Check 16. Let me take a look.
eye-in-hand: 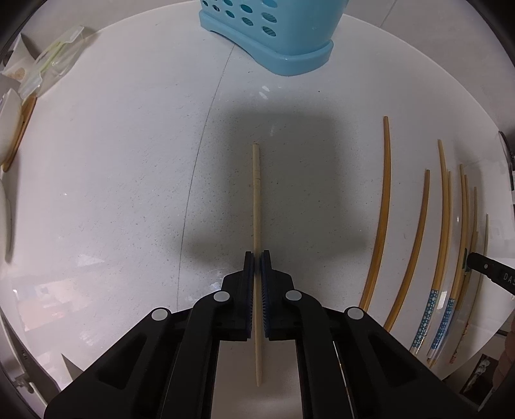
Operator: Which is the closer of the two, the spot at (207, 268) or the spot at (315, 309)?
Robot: The spot at (315, 309).
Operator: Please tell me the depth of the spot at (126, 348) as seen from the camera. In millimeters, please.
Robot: 43 mm.
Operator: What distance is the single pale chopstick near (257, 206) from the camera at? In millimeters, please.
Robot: 134 mm.
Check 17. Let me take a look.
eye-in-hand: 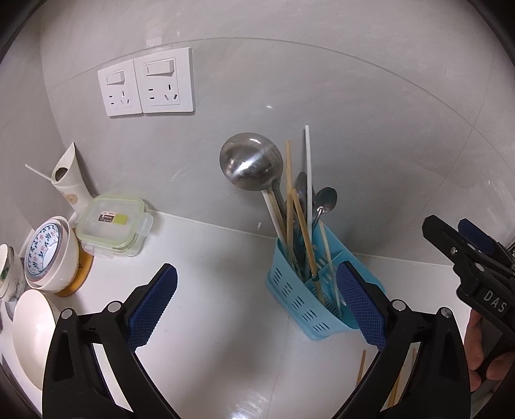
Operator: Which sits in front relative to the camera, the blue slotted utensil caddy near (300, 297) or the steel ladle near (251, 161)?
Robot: The steel ladle.
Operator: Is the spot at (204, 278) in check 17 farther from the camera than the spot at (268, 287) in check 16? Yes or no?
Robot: Yes.
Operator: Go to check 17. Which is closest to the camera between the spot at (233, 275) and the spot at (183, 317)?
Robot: The spot at (183, 317).
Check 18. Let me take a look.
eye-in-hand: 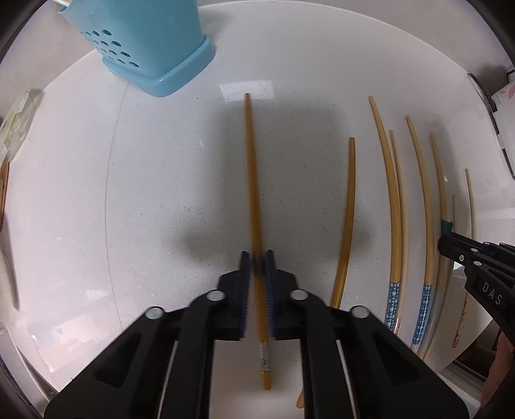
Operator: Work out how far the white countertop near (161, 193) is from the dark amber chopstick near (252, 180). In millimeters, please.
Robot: 69 mm.
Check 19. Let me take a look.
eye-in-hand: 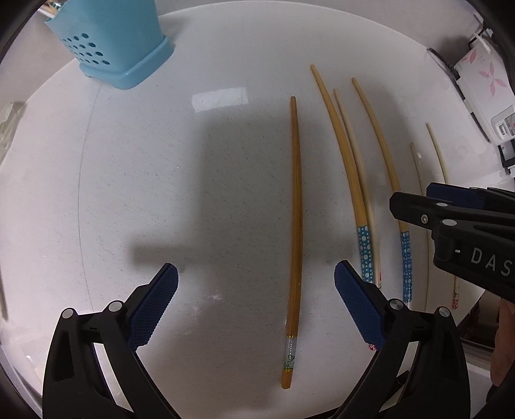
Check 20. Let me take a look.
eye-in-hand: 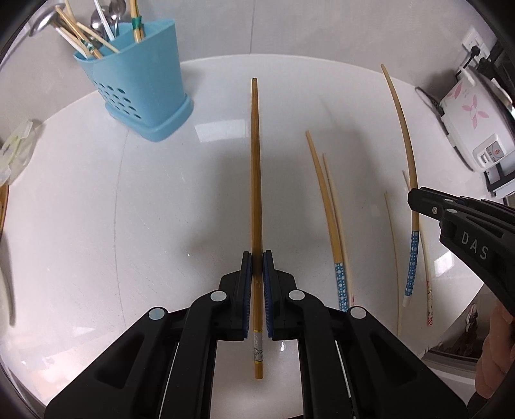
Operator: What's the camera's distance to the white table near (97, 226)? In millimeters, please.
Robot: 182 mm.
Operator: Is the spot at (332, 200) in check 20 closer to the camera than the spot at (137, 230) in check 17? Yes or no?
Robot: Yes.
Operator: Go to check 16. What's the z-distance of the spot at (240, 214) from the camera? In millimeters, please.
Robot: 134 mm.
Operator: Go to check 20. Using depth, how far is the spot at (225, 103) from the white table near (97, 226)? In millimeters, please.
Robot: 229 mm.
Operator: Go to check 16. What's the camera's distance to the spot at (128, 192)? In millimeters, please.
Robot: 134 mm.
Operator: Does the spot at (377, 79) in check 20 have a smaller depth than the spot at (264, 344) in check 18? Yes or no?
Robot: No.
